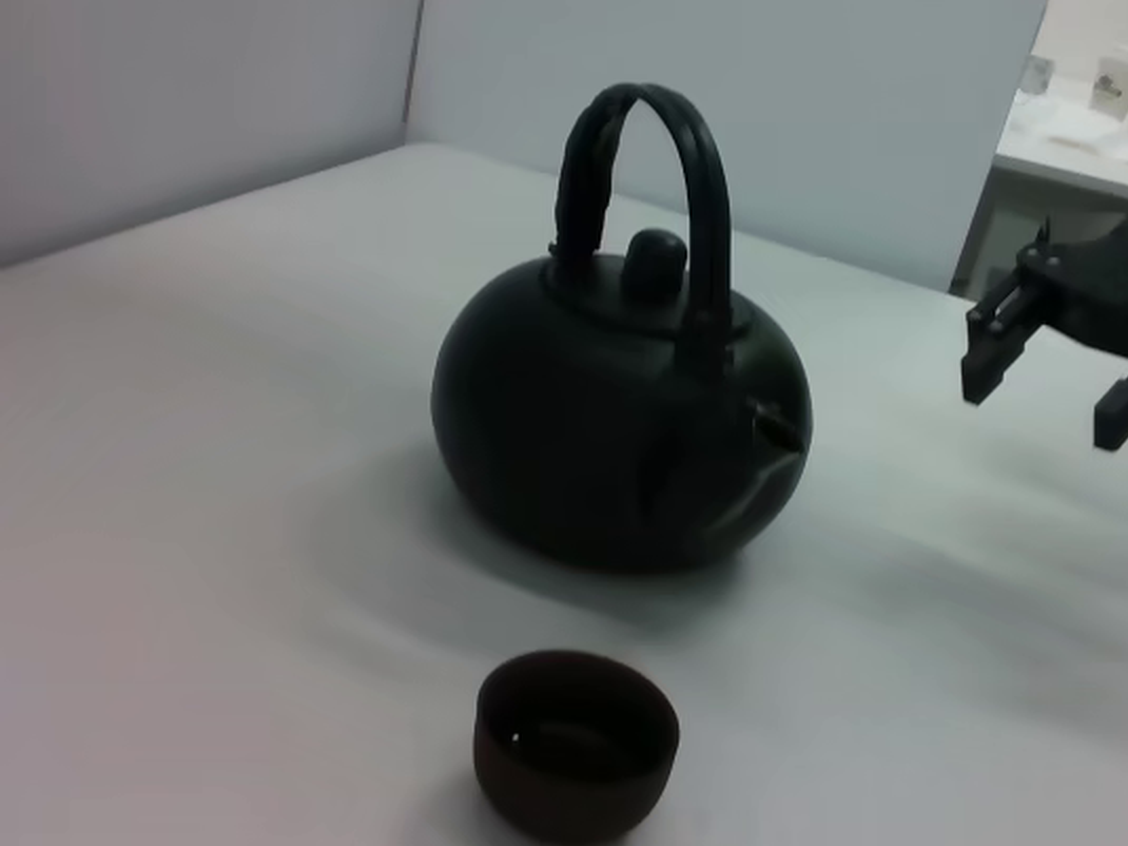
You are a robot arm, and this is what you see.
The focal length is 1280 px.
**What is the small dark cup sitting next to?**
a black kettle-style teapot

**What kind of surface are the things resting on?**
a plain white tabletop

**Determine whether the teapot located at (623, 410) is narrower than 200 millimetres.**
Yes.

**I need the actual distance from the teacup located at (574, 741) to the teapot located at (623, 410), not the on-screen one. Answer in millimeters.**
distance from the teacup located at (574, 741) to the teapot located at (623, 410) is roughly 100 millimetres

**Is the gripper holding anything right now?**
No, the gripper's jaws are open and empty.

